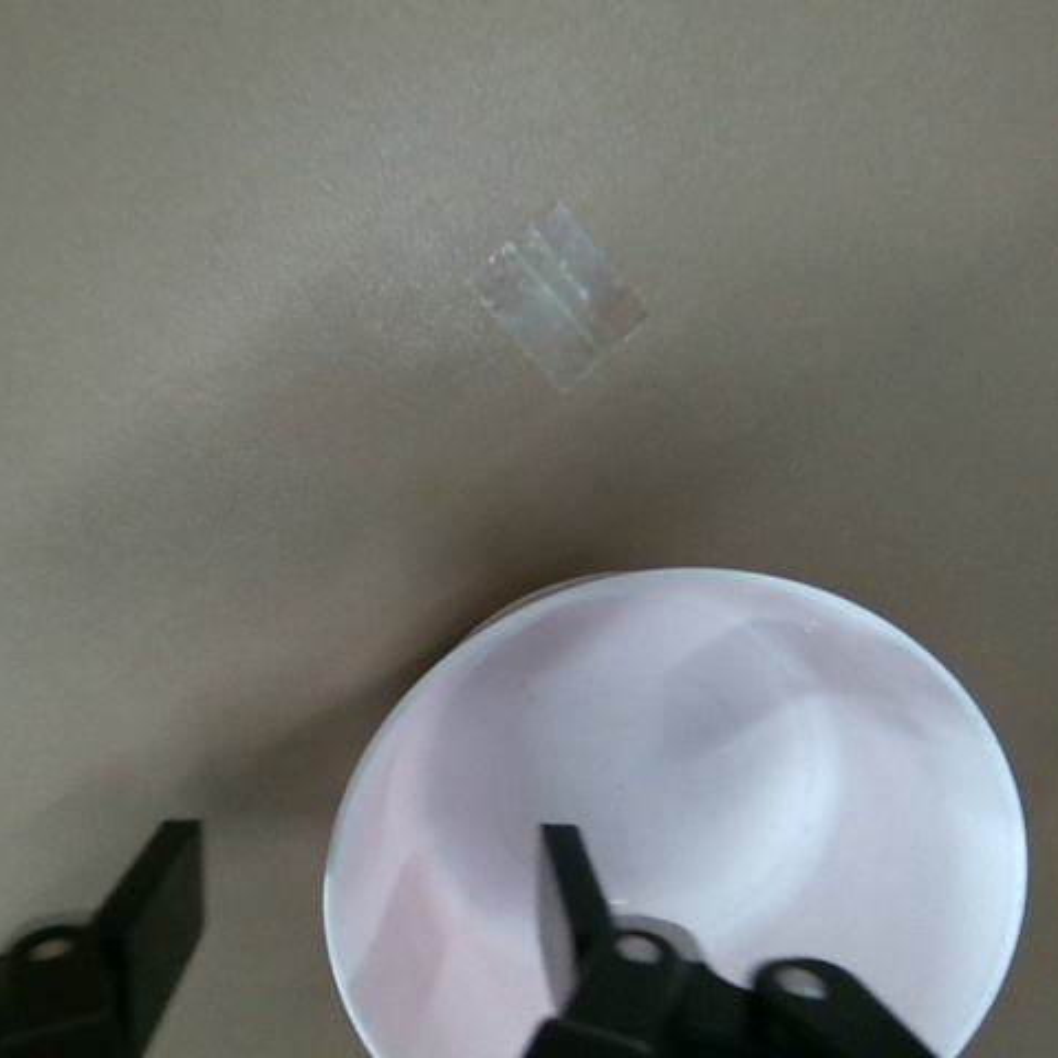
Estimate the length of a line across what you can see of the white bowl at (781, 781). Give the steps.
Actual span ≈ 12.0 cm
Opposite edges: (340, 814), (1021, 811)
Span in the image = √((1021 − 340)² + (814 − 811)²) = 681 px
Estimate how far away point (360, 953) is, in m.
0.160
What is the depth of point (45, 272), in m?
0.168
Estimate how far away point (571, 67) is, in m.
0.160
